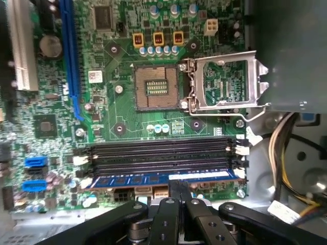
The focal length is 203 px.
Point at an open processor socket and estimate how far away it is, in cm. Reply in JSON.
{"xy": [156, 86], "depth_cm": 19.4}
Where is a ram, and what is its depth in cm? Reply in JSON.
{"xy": [128, 179], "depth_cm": 18.9}
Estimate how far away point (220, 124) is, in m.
0.200
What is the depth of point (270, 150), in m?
0.206
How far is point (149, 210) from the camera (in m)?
0.111
